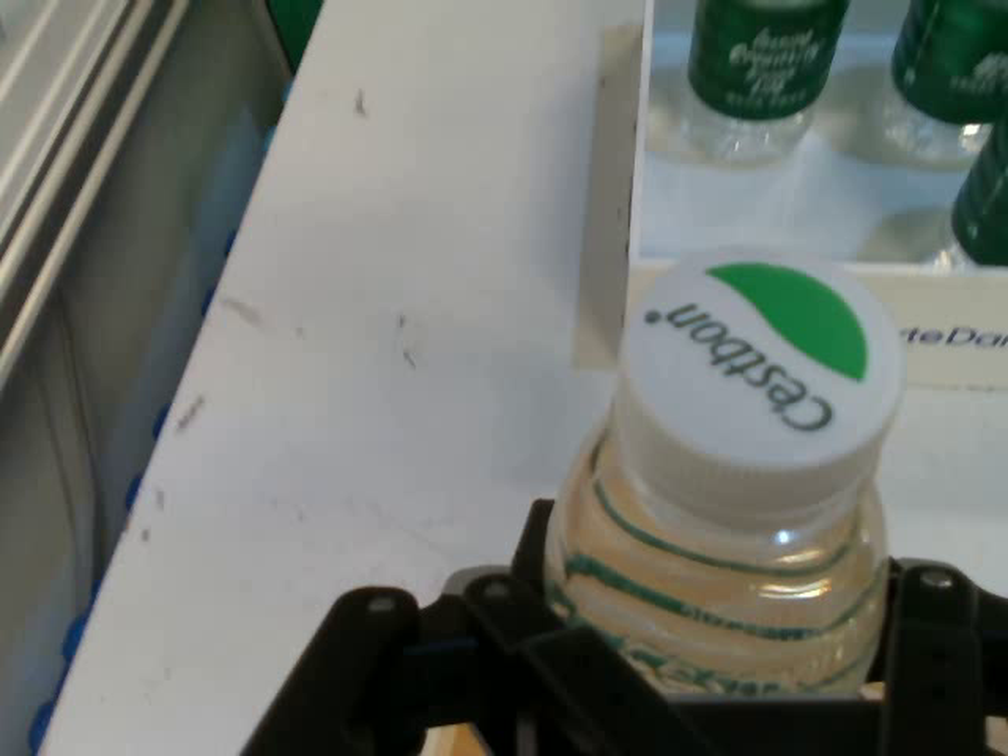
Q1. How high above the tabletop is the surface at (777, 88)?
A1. Approx. 0.054 meters.

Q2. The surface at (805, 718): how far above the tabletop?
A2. Approx. 0.247 meters.

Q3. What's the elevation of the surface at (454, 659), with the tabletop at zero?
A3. Approx. 0.231 meters.

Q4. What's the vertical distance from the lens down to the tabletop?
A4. Approx. 0.361 meters.

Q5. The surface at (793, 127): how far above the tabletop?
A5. Approx. 0.024 meters.

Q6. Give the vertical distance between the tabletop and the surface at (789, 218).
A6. Approx. 0.000 meters.

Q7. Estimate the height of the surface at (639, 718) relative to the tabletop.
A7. Approx. 0.257 meters.

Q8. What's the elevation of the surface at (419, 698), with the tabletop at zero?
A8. Approx. 0.228 meters.

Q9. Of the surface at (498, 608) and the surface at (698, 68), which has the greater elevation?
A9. The surface at (498, 608).

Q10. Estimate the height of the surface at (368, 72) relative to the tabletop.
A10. Approx. 0.000 meters.

